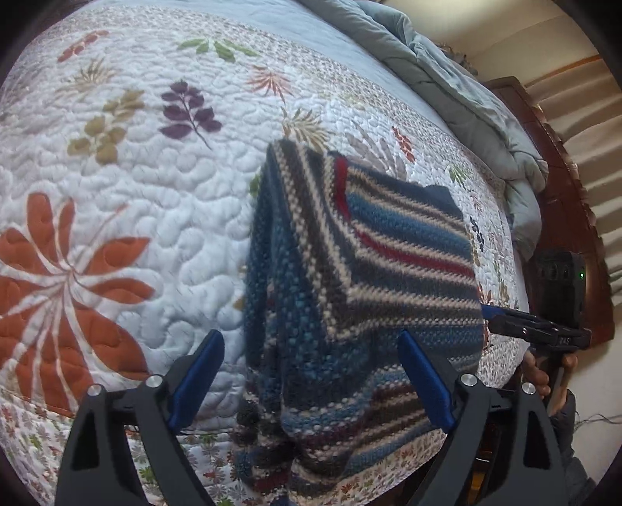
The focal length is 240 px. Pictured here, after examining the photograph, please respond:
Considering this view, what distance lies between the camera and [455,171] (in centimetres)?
51.8

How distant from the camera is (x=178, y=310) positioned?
5.57 inches

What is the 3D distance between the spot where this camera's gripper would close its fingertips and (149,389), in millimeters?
90

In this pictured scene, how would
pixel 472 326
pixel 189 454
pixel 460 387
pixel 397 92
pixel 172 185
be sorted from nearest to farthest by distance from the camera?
1. pixel 460 387
2. pixel 189 454
3. pixel 172 185
4. pixel 472 326
5. pixel 397 92

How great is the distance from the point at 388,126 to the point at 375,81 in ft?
0.741

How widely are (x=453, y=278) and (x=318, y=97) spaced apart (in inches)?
12.68

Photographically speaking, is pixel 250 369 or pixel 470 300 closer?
pixel 250 369

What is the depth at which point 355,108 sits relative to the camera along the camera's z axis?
0.356 m

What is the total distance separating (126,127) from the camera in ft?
0.451

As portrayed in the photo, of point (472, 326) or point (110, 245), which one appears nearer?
point (110, 245)

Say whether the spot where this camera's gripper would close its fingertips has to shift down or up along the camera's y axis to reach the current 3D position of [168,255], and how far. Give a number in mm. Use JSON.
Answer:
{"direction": "up", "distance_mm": 41}

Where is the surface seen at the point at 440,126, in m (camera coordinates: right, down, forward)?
(0.420, -0.451, 0.598)

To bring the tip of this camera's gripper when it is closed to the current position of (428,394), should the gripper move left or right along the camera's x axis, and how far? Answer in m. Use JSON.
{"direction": "right", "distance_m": 0.047}

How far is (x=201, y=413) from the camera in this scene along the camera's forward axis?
13.1 cm

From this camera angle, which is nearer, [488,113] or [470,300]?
[470,300]

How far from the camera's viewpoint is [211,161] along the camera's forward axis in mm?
187

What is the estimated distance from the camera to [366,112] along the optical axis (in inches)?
14.66

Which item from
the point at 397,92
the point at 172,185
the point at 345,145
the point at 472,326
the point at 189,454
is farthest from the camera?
the point at 397,92

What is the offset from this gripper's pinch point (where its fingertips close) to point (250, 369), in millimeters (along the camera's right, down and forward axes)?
(-43, 39, 23)

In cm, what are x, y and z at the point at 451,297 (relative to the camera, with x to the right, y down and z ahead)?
(12.8, 3.0, 18.9)

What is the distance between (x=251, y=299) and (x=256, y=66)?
33.3 centimetres

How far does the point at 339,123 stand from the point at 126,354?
0.367 m

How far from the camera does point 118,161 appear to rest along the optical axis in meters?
0.130

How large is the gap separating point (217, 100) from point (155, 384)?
0.881ft

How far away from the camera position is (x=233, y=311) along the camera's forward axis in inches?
6.51

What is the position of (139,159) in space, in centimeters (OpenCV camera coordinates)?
(-14.0, -8.6, 14.3)

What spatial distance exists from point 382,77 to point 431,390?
780 mm
